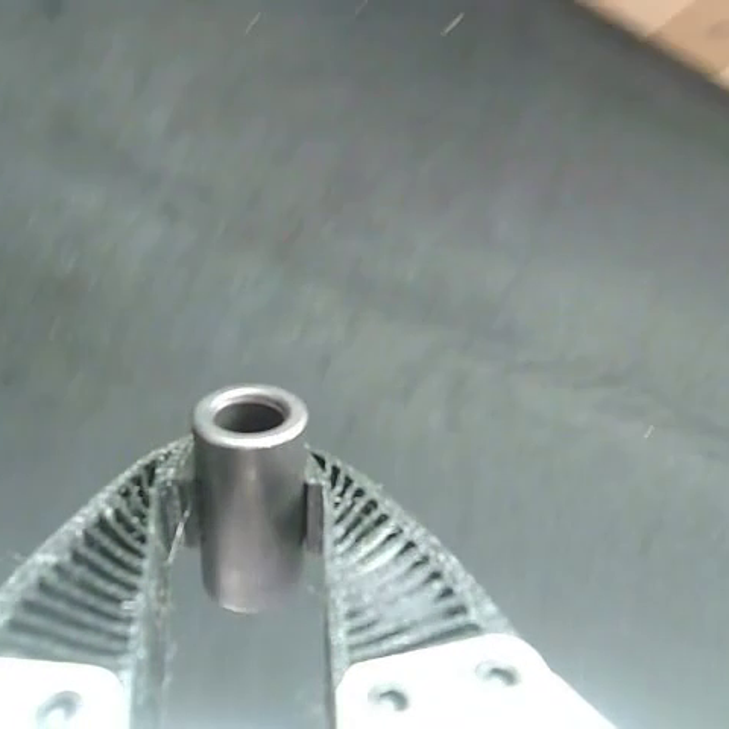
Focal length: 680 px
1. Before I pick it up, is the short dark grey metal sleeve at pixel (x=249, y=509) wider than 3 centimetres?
No.
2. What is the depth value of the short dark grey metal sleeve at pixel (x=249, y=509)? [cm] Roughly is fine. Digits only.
12
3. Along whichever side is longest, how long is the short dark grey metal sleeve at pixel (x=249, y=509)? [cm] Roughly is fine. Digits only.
4
